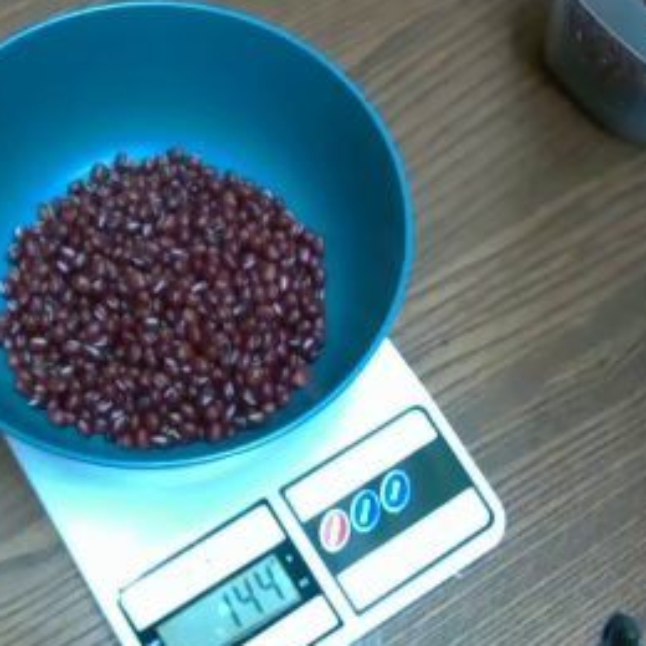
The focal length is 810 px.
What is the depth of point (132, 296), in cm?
30.0
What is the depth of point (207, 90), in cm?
31.2
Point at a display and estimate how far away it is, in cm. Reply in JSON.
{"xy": [224, 614], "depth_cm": 30.4}
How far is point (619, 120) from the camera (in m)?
0.377
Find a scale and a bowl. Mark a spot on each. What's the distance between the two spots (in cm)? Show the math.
Scale: pixel (252, 555), depth ≈ 30.8 cm
Bowl: pixel (137, 78), depth ≈ 30.9 cm
Gap across the image ≈ 18.8 cm
Depth gap = 30.9 − 30.8 = 0.1 cm
Distance = √(gap across the image² + depth gap²) = √(18.8² + 0.1²) = 18.8 cm
